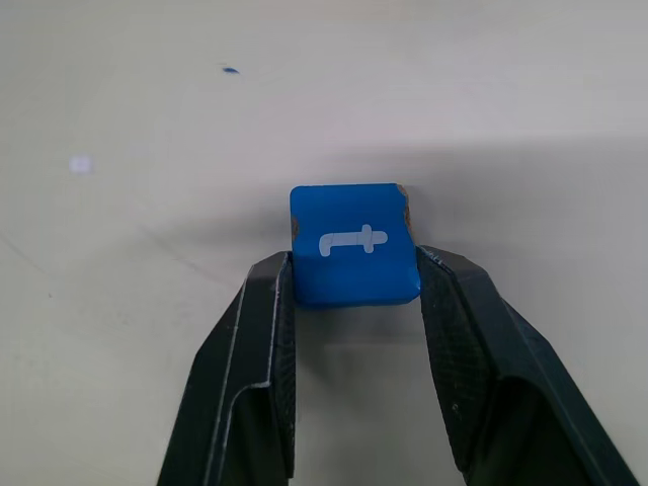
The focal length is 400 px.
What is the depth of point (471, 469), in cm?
6.8
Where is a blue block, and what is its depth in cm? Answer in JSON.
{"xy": [354, 252], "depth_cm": 9.8}
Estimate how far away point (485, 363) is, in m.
0.060
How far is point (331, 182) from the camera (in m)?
0.120
